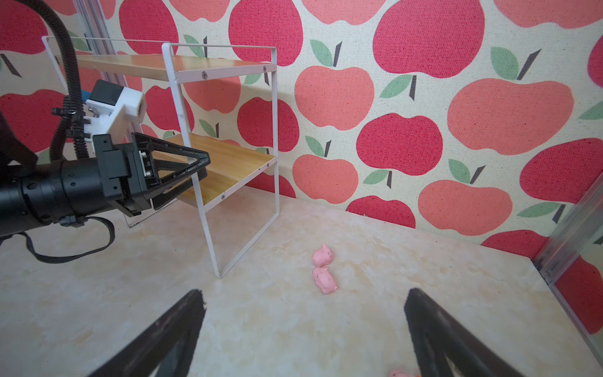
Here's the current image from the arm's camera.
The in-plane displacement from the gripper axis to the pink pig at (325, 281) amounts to 0.041 m to the right and 0.235 m down.
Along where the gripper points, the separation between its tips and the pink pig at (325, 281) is 0.196 m.
